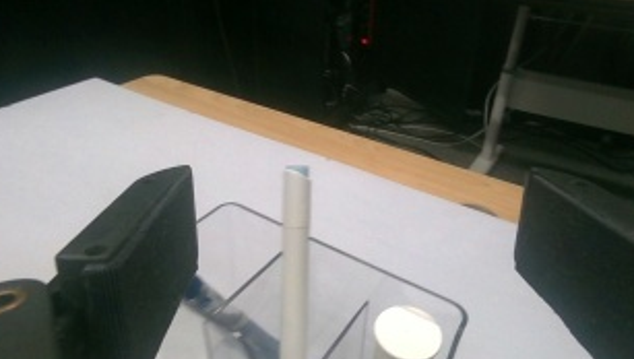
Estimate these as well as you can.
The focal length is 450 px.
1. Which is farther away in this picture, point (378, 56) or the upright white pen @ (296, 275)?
Point (378, 56).
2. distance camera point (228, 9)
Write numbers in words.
One hundred forty-five centimetres.
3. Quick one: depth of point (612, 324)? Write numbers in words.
Seven centimetres.
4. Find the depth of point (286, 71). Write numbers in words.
One hundred sixty-four centimetres.
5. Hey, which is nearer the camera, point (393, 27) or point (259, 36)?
Point (259, 36).
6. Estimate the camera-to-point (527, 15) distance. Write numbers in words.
One hundred forty-five centimetres.
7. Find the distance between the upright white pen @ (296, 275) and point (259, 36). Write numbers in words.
One hundred fifty-two centimetres.
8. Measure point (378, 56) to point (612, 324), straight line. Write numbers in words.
Two hundred seventeen centimetres.
